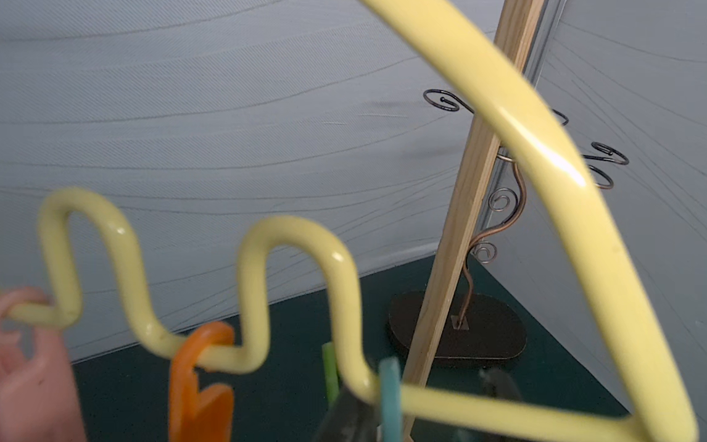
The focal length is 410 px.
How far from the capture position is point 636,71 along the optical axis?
1.676 ft

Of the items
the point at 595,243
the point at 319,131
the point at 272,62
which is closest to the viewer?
the point at 595,243

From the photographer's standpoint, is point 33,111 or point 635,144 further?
point 635,144

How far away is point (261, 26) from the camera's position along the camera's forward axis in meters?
0.442

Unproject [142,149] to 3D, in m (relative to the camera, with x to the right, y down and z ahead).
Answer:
(-0.210, -0.073, 0.469)

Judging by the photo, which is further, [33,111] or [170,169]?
[170,169]

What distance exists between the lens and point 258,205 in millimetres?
572

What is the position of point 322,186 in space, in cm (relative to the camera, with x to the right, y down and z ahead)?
(-3.9, -4.9, 60.3)

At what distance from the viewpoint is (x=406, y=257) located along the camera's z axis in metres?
0.774

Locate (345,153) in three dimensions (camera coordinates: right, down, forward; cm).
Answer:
(-0.8, -9.1, 59.0)

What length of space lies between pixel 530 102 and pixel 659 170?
0.611m

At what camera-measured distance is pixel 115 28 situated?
39.3 cm

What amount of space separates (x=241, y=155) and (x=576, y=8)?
542 millimetres

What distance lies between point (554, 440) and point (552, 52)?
69.4cm

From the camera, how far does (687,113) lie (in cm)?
46.5

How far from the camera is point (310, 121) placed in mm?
534

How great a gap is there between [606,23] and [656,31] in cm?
7.7

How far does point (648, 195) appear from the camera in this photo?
0.528 m

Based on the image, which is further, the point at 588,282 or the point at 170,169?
the point at 170,169

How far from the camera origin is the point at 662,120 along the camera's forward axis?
49.3 cm

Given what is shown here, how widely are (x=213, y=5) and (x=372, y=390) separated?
41.8cm

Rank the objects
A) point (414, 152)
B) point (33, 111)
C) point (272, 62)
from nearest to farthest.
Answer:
1. point (33, 111)
2. point (272, 62)
3. point (414, 152)

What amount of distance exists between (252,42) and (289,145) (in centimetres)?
13.0
